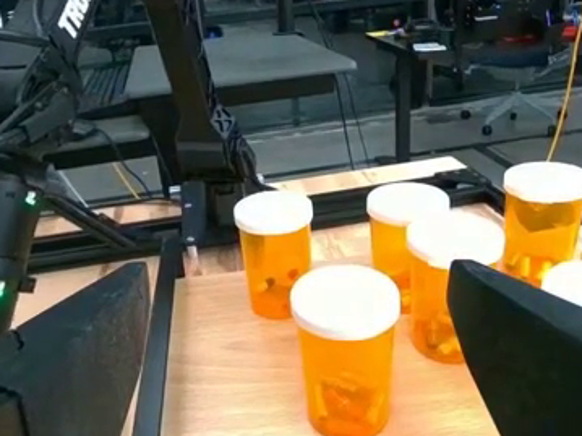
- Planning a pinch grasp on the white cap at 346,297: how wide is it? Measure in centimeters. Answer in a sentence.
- In reality, the white cap at 346,297 is 4.5 centimeters wide.
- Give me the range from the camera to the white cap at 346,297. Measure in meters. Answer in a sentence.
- Looking through the camera, the white cap at 346,297 is about 0.221 meters away.
